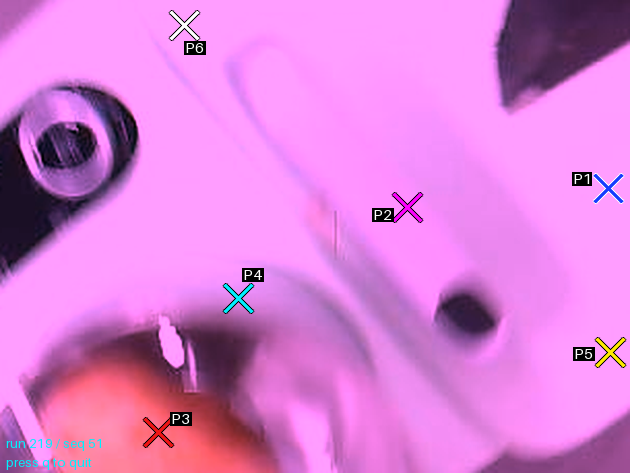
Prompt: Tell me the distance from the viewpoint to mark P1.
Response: Maybe 356 millimeters.

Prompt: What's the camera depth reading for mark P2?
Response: Its depth is about 309 millimeters.

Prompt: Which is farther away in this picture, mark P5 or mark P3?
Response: Mark P5 is the more distant one.

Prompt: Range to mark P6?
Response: I'd estimate 329 millimeters.

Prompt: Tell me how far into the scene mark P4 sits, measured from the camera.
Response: Roughly 308 millimeters from the viewpoint.

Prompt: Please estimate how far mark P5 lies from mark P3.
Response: 175 millimeters

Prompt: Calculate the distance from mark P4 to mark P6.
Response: The distance is about 98 millimeters.

